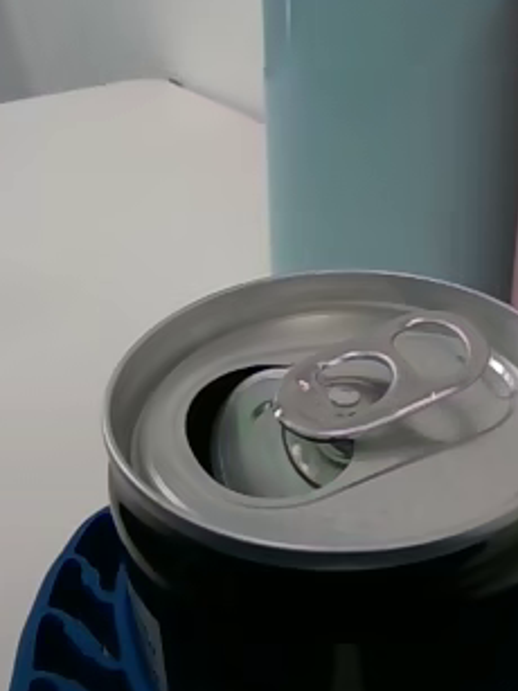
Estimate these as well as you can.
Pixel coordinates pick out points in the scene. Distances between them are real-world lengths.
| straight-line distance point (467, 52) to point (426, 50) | 16mm. |
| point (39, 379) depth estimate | 466mm. |
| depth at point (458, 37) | 332mm. |
